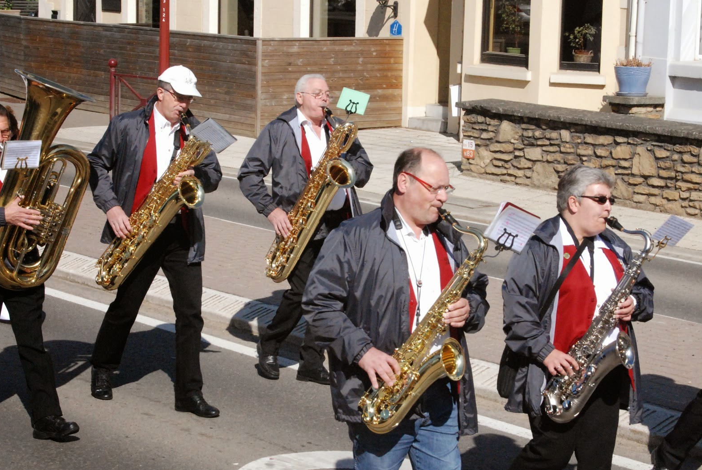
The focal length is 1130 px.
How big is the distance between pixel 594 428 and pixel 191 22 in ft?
71.0

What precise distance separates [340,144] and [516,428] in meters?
2.09

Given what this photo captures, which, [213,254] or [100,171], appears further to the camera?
[213,254]

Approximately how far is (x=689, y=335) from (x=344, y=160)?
336 cm

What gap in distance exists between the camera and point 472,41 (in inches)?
755

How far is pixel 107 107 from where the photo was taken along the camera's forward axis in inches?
891

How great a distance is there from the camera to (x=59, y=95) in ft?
19.7

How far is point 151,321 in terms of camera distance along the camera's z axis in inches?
345

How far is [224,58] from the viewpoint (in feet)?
64.9

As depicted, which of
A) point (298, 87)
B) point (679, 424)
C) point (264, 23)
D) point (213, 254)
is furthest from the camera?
point (264, 23)

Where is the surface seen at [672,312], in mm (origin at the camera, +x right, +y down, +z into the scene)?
(2704, 654, 9499)

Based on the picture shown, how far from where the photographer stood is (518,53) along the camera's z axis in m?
18.9

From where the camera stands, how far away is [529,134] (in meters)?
15.2

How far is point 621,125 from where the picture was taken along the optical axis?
14.1 m

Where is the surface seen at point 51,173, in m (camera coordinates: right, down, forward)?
(-1.63, -0.33, 6.13)

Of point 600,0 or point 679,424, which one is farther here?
point 600,0

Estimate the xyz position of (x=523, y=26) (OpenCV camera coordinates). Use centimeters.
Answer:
(288, -348, 1882)

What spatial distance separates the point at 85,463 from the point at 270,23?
18.5m

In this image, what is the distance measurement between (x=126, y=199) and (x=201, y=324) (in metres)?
0.87

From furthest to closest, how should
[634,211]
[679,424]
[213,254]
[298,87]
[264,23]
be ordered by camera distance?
[264,23] > [634,211] > [213,254] > [298,87] > [679,424]

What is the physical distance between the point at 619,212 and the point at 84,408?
885 centimetres

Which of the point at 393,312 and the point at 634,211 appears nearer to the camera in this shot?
the point at 393,312

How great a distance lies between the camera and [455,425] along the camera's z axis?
14.9 feet
